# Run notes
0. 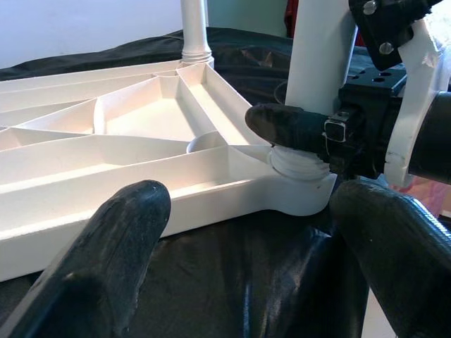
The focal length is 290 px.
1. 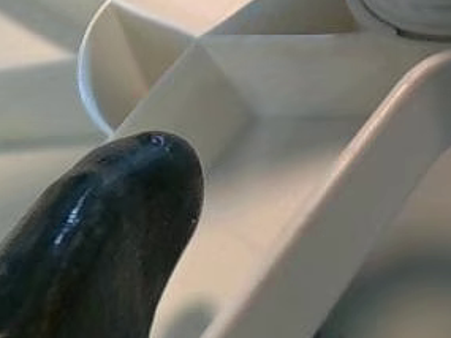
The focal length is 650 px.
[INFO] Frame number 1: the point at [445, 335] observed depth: 82.1cm
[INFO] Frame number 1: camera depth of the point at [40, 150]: 20.6cm
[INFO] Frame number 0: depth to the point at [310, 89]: 17.3cm
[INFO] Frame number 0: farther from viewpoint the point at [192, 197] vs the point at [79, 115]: the point at [79, 115]
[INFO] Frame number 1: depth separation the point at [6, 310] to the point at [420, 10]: 7.0cm
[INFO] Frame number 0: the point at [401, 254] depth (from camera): 7.0cm
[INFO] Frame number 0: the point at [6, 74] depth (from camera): 46.8cm
